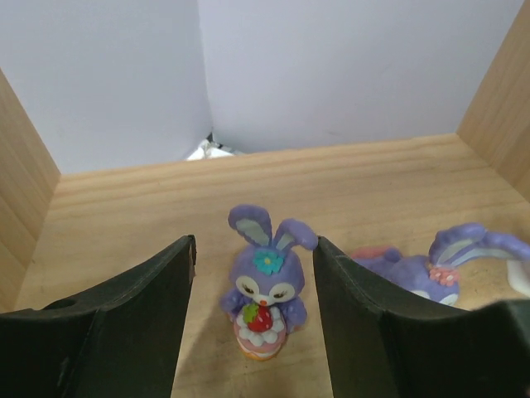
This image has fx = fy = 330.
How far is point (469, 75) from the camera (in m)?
0.420
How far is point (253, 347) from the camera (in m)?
0.159
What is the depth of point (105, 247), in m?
0.220
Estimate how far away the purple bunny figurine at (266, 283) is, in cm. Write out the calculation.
Physical span ≈ 3.6 cm
Edges: (229, 279), (303, 287)
Span in the image = √((303 − 229)² + (287 − 279)²) = 74 px
Distance = focal length × physical span / span in the image = 330 × 3.6 / 74 = 16.1 cm
